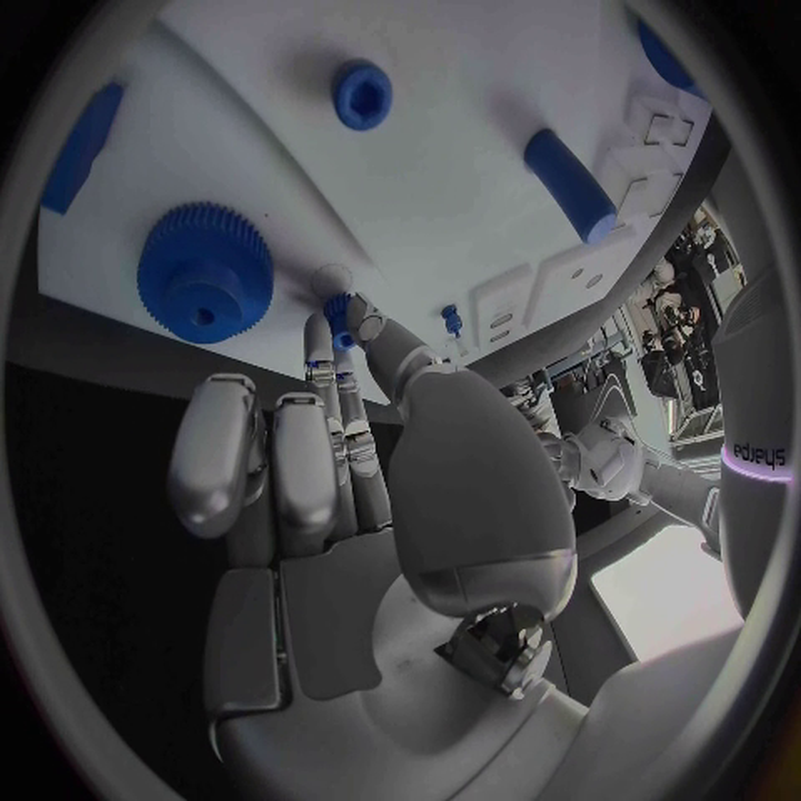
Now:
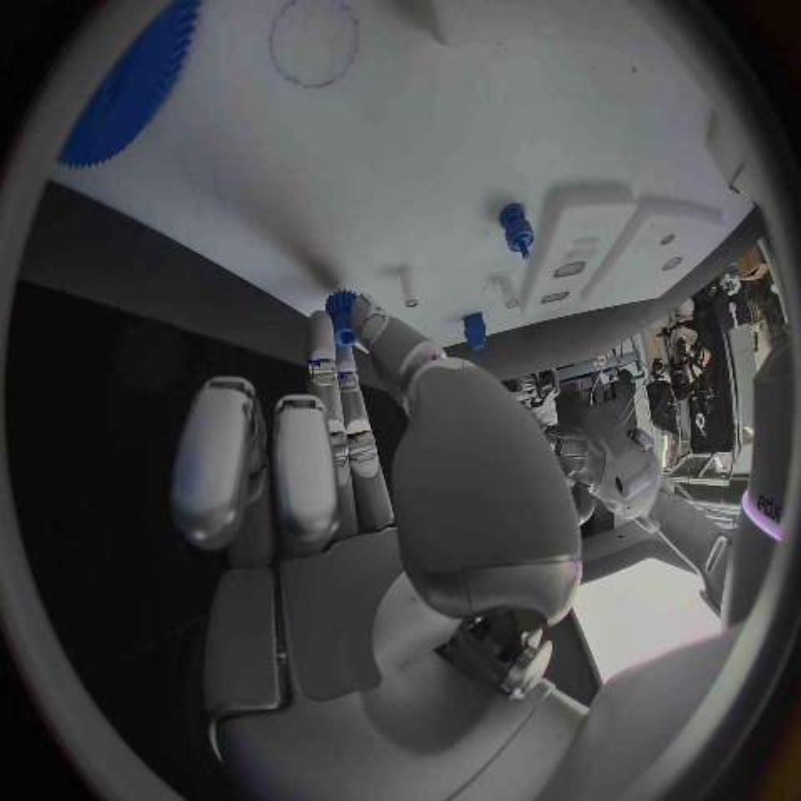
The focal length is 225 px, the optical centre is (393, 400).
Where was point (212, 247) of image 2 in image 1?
[268, 365]
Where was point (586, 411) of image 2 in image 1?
[578, 401]
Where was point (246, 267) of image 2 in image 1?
[288, 371]
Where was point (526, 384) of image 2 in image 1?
[521, 387]
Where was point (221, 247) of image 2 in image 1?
[274, 364]
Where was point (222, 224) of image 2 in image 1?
[277, 354]
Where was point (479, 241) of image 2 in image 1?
[431, 326]
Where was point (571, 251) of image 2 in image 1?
[497, 312]
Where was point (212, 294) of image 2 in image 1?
[260, 385]
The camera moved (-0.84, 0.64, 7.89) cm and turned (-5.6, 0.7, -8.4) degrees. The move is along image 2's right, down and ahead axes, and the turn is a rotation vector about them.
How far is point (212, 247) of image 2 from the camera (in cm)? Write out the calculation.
Same point in image 1: (268, 365)
Lens distortion: too large to triangulate
Depth by eye ≈ 7.7 cm
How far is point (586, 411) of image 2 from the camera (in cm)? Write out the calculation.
Same point in image 1: (578, 401)
Lens distortion: too large to triangulate
Depth by eye ≈ 107.8 cm
